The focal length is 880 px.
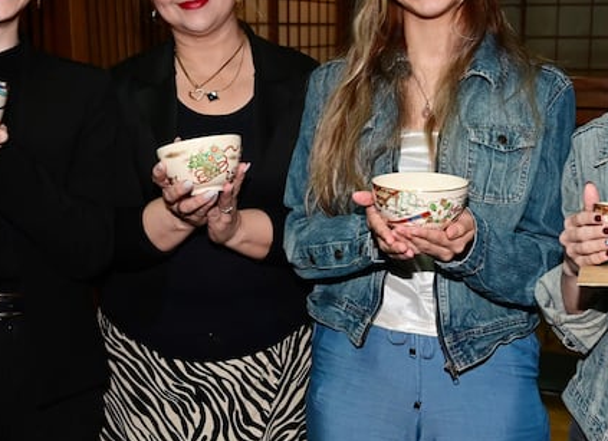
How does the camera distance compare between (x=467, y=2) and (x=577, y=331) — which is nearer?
(x=577, y=331)

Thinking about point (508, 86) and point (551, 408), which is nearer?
point (508, 86)

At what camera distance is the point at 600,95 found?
394 cm

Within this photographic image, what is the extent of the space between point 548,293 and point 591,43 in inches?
267

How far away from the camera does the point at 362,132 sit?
160 cm

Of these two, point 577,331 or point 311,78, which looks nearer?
point 577,331

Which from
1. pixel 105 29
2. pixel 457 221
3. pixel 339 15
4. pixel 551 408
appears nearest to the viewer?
pixel 457 221

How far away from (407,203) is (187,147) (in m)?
0.38

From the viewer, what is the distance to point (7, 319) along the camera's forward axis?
158 cm

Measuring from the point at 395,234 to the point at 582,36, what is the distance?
273 inches

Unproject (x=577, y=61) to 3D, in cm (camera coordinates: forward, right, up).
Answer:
(773, 244, 143)

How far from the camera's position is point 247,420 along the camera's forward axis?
1.84m

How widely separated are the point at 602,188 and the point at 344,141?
47 cm

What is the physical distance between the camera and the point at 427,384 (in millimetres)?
1517

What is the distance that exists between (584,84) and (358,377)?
2.78 metres

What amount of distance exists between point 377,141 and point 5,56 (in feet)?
2.29

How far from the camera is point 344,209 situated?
163 cm

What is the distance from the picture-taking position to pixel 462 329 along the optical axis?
4.90ft

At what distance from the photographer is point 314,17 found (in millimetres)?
7500

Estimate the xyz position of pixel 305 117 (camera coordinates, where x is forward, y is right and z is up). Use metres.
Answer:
(1.73, 0.00, 0.20)

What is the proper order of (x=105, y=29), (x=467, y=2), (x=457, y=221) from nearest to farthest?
(x=457, y=221) → (x=467, y=2) → (x=105, y=29)

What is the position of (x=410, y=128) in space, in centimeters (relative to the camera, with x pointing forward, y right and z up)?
(161, 20, 17)

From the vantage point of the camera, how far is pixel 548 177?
5.03 ft
